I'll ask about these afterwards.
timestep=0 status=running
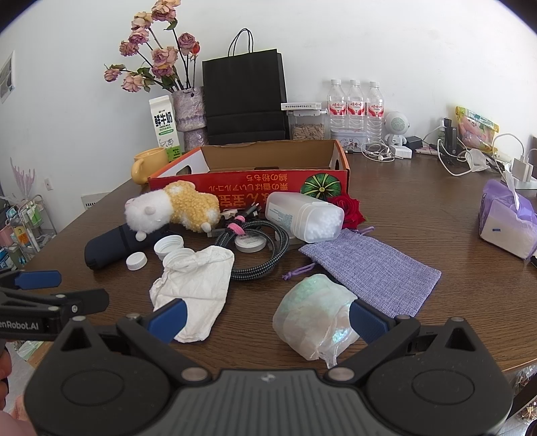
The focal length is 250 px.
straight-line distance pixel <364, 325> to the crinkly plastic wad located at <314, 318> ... 2.1 inches
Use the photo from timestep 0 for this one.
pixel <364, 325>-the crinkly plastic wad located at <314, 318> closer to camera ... pixel <364, 325>
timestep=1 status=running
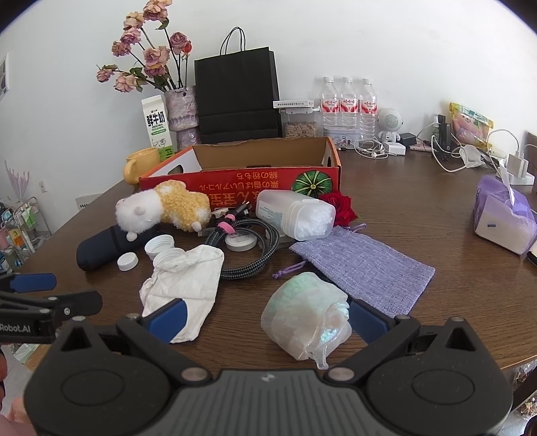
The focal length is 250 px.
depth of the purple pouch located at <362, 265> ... 9.7 inches
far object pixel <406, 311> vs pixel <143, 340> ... pixel <406, 311>
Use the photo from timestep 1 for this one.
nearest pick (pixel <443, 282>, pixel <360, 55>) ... pixel <443, 282>
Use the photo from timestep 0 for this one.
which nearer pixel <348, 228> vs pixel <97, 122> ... pixel <348, 228>
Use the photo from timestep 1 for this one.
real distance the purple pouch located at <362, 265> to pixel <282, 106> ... 21.2 inches
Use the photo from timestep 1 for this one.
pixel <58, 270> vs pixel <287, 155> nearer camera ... pixel <58, 270>
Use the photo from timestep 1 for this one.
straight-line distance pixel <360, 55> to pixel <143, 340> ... 35.4 inches
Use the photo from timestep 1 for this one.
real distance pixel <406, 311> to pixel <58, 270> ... 19.4 inches
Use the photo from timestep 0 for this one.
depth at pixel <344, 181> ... 13.3 inches
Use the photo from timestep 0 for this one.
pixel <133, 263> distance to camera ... 11.6 inches
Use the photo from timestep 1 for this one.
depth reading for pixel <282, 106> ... 24.0 inches
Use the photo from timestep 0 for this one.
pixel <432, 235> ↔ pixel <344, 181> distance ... 6.0 inches
